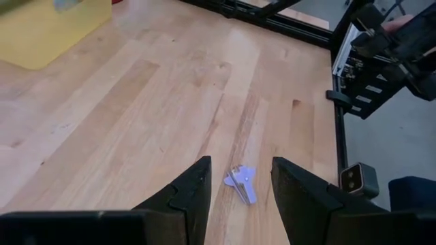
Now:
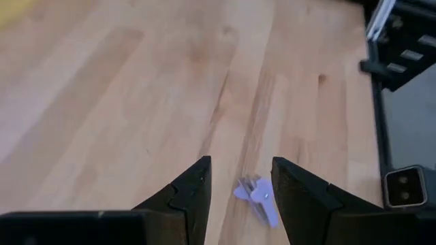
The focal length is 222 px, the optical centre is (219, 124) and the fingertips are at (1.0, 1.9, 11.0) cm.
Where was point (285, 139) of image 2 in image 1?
[264, 144]
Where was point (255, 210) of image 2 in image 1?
[239, 192]
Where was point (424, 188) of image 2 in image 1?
[362, 178]
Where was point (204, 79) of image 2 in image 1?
[203, 100]
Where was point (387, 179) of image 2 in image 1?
[341, 175]
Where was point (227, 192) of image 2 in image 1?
[218, 180]
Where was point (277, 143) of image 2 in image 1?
[258, 146]
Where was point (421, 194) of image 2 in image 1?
[360, 183]
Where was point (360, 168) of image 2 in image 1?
[323, 167]
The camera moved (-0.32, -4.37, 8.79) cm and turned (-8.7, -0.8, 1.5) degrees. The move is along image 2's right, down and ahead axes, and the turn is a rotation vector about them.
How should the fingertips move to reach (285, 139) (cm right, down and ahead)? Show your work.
Match in image 1: (264, 144)
Lens distortion: small
With the camera's turn undone = (264, 144) rotated by (8.7, 0.8, -1.5) degrees = (267, 109)
Disparity in y = 109 - 139 = -30 px
Pixels from centre = 109 - 124 = -15 px
Depth = (focal length * move down - pixels from centre * move ahead) / disparity = (222 * (-4.37) - (-15) * 8.79) / (-30) = (-970.14 - (-131.85)) / (-30) = -838.29 / (-30) = 27.9 cm
Right of the camera = (x - centre x) * depth / focal length = (285 - 219) * 27.9 / 222 = 8.3 cm
Down from the camera = (y - centre y) * depth / focal length = (139 - 124) * 27.9 / 222 = 1.9 cm
Offset = (right, down, depth) - fingertips = (8.3, 1.9, 27.9) - (1.0, 1.9, 11.0) = (7.3, 0.0, 16.9) cm
Between the fingers? no
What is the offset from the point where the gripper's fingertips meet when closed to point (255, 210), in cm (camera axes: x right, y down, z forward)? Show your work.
Match in image 1: (239, 192)
Lens distortion: small
With the camera's turn undone = (239, 192) rotated by (8.7, 0.8, -1.5) degrees = (243, 156)
Disparity in y = 156 - 210 = -54 px
Pixels from centre = 156 - 124 = 32 px
Depth = (focal length * move down - pixels from centre * move ahead) / disparity = (222 * (-4.37) - 32 * 8.79) / (-54) = (-970.14 - 281.28) / (-54) = -1251.42 / (-54) = 23.2 cm
Right of the camera = (x - centre x) * depth / focal length = (255 - 219) * 23.2 / 222 = 3.8 cm
Down from the camera = (y - centre y) * depth / focal length = (210 - 124) * 23.2 / 222 = 9.0 cm
Offset = (right, down, depth) - fingertips = (3.8, 9.0, 23.2) - (1.0, 1.9, 11.0) = (2.8, 7.1, 12.2) cm
Between the fingers? no
